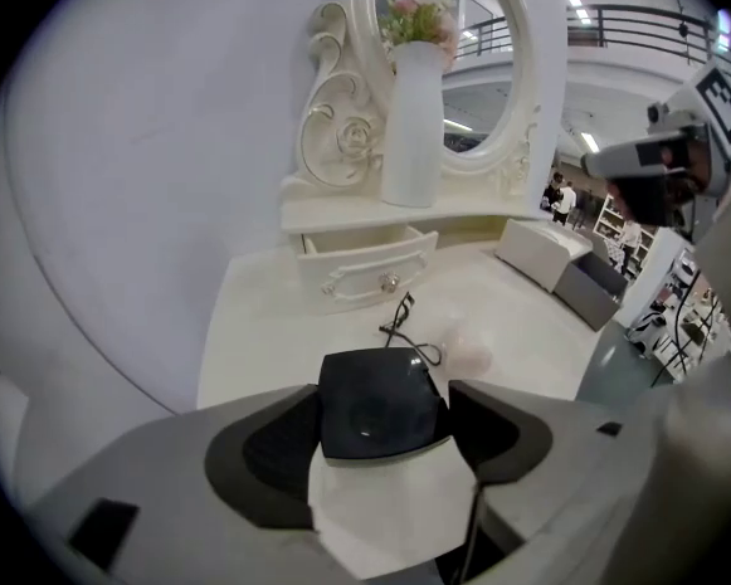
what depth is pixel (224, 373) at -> It's 0.153 m away.
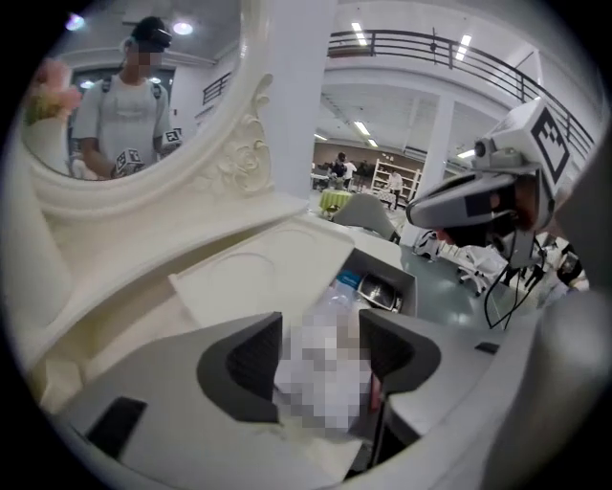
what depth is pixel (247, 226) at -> It's 0.231 m away.
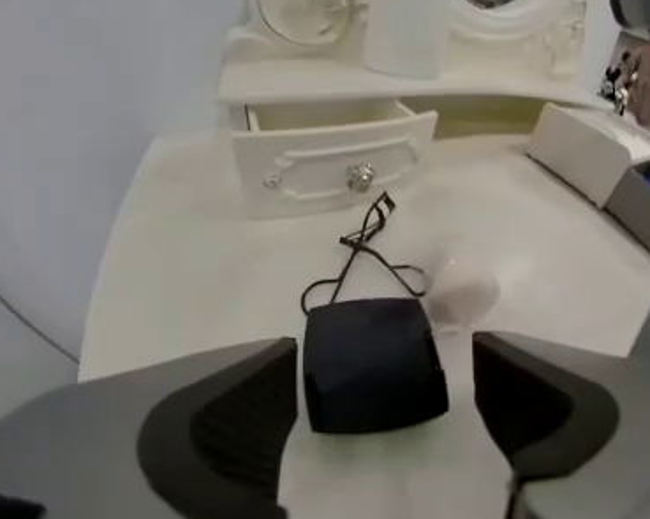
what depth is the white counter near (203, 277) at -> It's 0.182 m away.
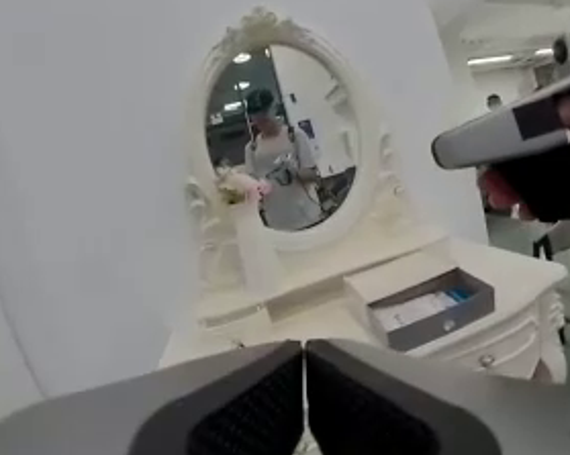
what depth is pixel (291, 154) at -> It's 0.890 m away.
